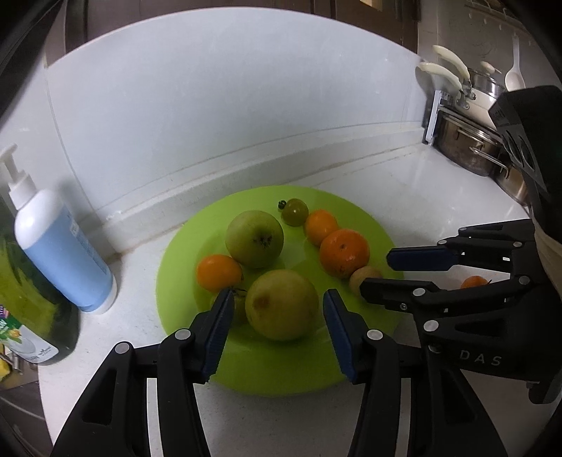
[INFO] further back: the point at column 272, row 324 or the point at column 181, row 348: the point at column 272, row 324
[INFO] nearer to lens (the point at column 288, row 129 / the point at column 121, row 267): the point at column 121, row 267
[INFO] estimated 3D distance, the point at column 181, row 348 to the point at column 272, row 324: 6.0 cm
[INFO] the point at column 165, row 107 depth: 16.9 cm
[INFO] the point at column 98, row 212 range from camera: 18.6 cm
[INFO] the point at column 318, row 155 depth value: 30.7 cm
